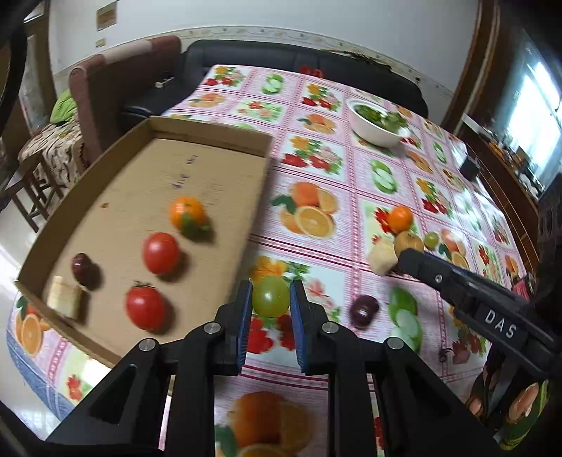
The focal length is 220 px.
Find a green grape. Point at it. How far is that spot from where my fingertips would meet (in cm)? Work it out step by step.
Where the fingertips would meet: at (270, 287), depth ≈ 13.1 cm
Green grape: at (270, 295), depth ≈ 12.2 cm
Ahead = object depth - fingertip depth = 12.2 - 13.1 = -0.9 cm
Right of the fingertips ≈ 0.0 cm
Down from the fingertips ≈ 0.3 cm
Total distance = √(ahead² + right² + down²) = √((-0.9)² + 0.0² + 0.3²) = 0.9 cm
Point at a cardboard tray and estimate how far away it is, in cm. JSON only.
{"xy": [167, 159], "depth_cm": 26.6}
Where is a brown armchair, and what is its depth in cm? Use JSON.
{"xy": [122, 72], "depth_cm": 79.1}
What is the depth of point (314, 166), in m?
0.308
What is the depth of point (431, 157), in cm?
43.2
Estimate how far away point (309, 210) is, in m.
0.251
